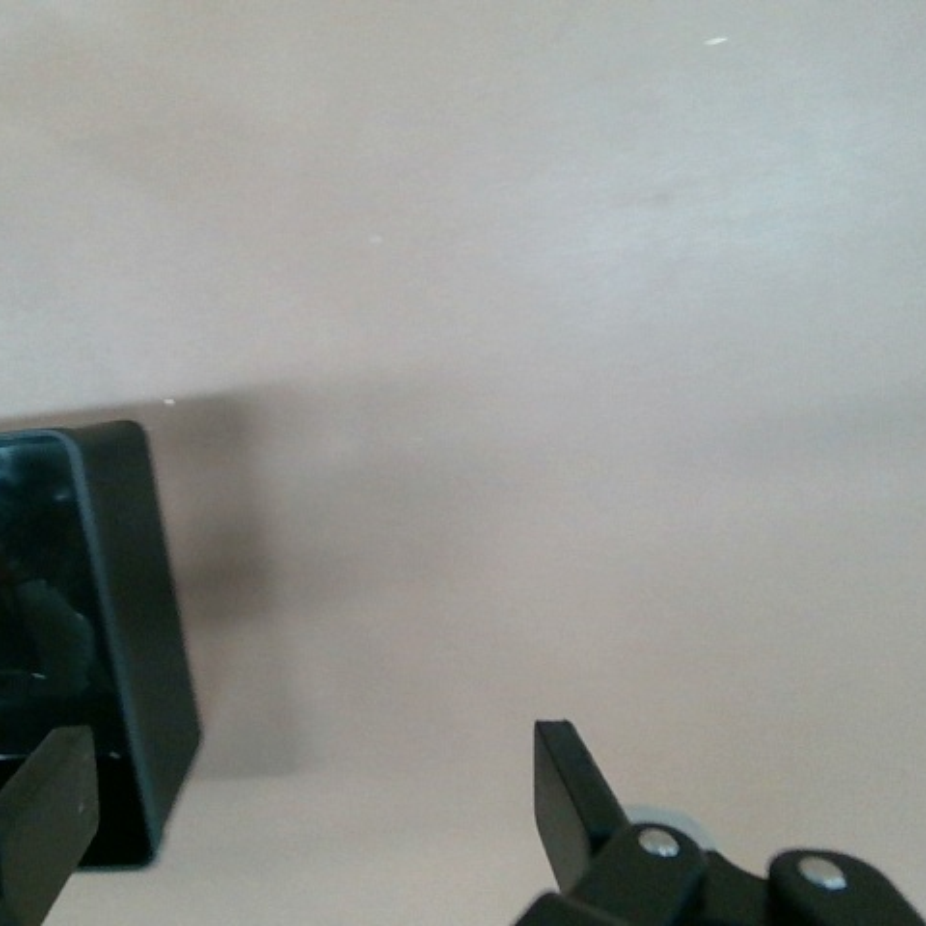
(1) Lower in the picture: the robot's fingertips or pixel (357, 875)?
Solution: Pixel (357, 875)
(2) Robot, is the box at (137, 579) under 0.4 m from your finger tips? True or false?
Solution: True
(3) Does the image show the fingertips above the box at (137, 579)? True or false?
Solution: False
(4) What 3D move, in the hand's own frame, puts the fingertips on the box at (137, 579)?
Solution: Left 0.112 m, down 0.031 m, forward 0.246 m
